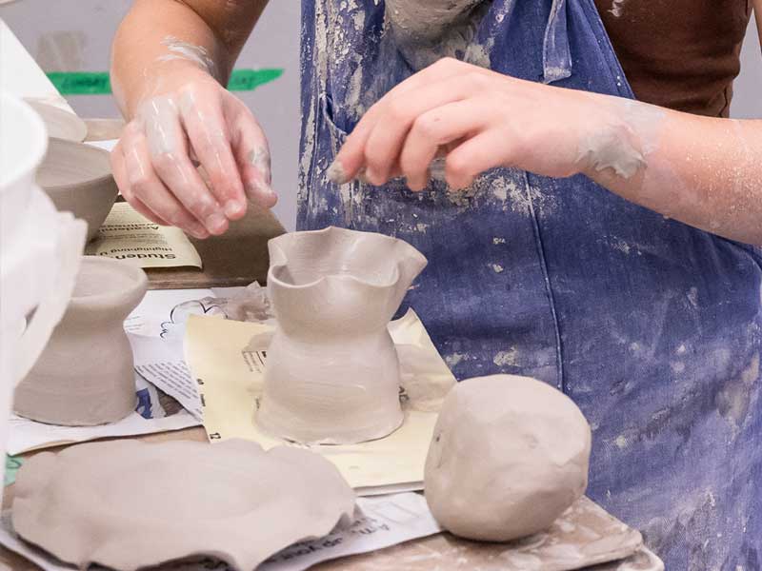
The unfinished ceramic pot near (335, 335) or the clay bowl near (79, 181), farther from camera? Answer: the clay bowl
How long is the unfinished ceramic pot near (335, 335), measured along its longest visible side? Answer: about 0.129 m
How wide does the clay ball measure? Answer: about 0.096 m
